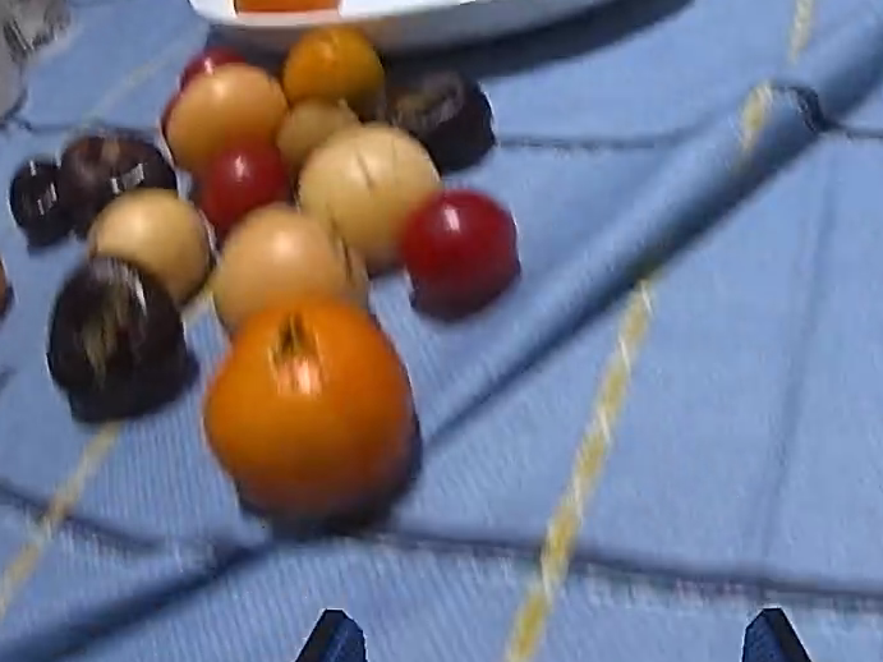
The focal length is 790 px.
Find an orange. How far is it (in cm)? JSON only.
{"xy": [307, 405], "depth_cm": 14.9}
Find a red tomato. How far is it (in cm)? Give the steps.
Position in the image: (456, 238)
Opposite edges: (403, 256), (516, 247)
Span in pixels = √((516 - 403)² + (256 - 247)²) = 113 px
True span ≈ 2.9 cm
Distance from the camera = focal length · true span / span in pixels = 790 · 2.9 / 113 = 20.3 cm
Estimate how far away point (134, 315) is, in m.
0.185
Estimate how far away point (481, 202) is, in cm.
19.3
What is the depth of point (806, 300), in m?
0.194
